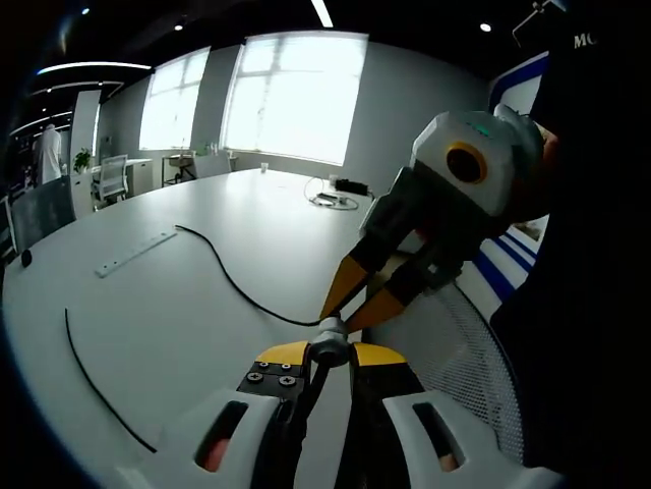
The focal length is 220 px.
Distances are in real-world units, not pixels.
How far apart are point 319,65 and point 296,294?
2.764 meters

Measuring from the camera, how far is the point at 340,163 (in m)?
2.390

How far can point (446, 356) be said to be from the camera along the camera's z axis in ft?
0.670

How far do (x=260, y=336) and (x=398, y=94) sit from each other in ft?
8.292

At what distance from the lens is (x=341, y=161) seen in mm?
2391

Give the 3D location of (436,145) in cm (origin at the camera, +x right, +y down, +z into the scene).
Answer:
(6.6, -6.3, 11.0)

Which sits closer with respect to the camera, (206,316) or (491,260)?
(206,316)

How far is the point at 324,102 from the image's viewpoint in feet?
7.012

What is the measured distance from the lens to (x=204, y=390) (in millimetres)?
198

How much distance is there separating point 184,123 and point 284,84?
187.2 cm

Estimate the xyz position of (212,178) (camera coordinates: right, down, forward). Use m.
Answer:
(-0.833, -0.484, 1.318)

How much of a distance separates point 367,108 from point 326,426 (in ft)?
8.360

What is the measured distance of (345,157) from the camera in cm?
228.8

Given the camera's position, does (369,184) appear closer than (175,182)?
Yes

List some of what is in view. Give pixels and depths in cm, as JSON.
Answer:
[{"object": "gland", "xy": [328, 341], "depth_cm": 11.3}]

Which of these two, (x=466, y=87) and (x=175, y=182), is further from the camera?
(x=175, y=182)

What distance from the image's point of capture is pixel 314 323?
14.18 inches

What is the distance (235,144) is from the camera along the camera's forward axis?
8.401 ft
